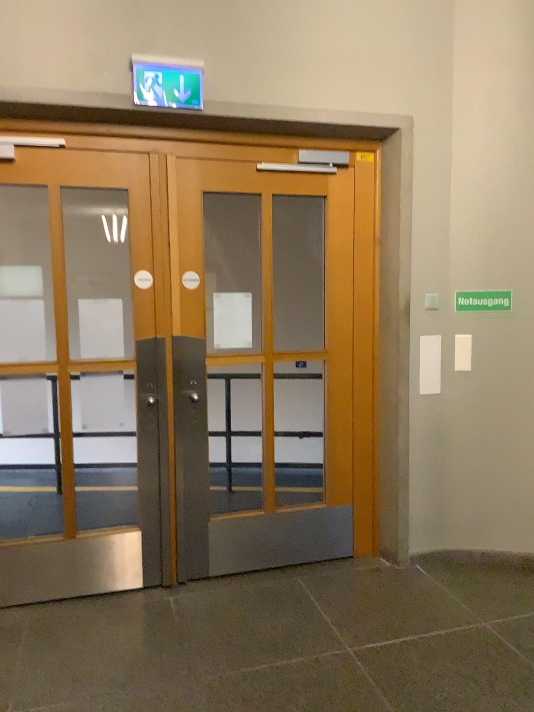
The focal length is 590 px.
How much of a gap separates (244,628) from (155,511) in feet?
2.47

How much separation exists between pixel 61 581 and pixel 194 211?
2006 mm

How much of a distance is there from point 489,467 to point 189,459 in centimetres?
169

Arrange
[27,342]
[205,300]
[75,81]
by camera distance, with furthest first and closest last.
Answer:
[205,300]
[27,342]
[75,81]

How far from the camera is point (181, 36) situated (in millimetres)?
2787

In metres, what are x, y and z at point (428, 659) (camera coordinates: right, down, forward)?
(0.68, 1.30, 2.48)

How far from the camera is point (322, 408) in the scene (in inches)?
134

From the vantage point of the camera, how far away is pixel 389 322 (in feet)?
10.6

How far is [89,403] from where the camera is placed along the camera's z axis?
302cm

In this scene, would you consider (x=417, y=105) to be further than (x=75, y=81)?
Yes

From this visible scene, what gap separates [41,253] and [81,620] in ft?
5.83

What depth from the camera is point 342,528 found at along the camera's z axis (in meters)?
3.42

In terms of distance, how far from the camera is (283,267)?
16.3ft

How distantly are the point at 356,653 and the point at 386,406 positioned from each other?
4.17 feet

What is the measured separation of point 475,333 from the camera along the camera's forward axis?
10.8 ft

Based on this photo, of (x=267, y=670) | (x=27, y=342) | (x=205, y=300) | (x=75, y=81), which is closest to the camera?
(x=267, y=670)

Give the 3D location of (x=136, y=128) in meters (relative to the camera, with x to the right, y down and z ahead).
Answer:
(-0.62, -1.05, 2.82)

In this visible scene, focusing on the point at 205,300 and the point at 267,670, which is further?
the point at 205,300

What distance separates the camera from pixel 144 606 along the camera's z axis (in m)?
2.96

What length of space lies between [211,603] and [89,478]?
5.11ft

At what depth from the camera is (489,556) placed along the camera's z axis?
339 cm

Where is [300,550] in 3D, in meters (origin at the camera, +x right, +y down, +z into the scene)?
(0.20, 1.15, 3.36)
